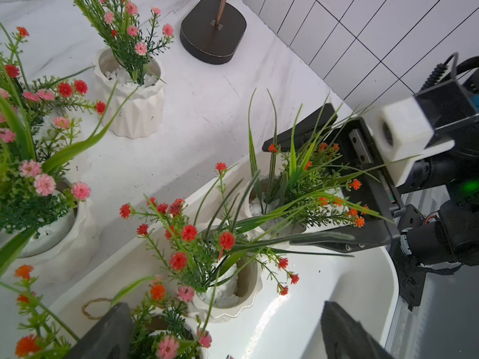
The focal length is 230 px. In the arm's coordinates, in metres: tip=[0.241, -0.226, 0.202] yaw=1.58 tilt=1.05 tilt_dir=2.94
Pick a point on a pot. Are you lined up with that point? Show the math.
Pot: pixel (137, 121)
Where the gripper would land if lowered vertically: (161, 323)
Offset right in the picture ≈ -0.065 m
Offset up in the picture ≈ 0.216 m
Picture right, in the arm's axes = (cos(yaw), sin(yaw)) = (cos(1.58), sin(1.58)) = (-0.009, 1.000)
Picture up, in the arm's axes = (-sin(yaw), cos(yaw)) = (-1.000, -0.009)
Move = offset right · picture right + offset up · picture up = -0.065 · (-0.009, 1.000) + 0.216 · (-1.000, -0.009) = (-0.215, -0.067) m
New position = tip + move = (0.241, -0.226) + (-0.215, -0.067) = (0.026, -0.293) m
Distance to move = √((-0.215)² + (-0.067)²) = 0.225 m
Lined up (within 0.02 m)? 0.225 ≥ 0.02, so no
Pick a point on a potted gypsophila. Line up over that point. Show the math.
Potted gypsophila: pixel (126, 63)
Where the gripper would land if lowered vertically: (161, 323)
Offset right in the picture ≈ -0.085 m
Offset up in the picture ≈ 0.238 m
Picture right, in the arm's axes = (cos(yaw), sin(yaw)) = (cos(1.58), sin(1.58)) = (-0.009, 1.000)
Picture up, in the arm's axes = (-sin(yaw), cos(yaw)) = (-1.000, -0.009)
Move = offset right · picture right + offset up · picture up = -0.085 · (-0.009, 1.000) + 0.238 · (-1.000, -0.009) = (-0.237, -0.087) m
New position = tip + move = (0.241, -0.226) + (-0.237, -0.087) = (0.004, -0.313) m
Distance to move = √((-0.237)² + (-0.087)²) = 0.252 m
Lined up already (within 0.02 m)? 0.252 ≥ 0.02, so no
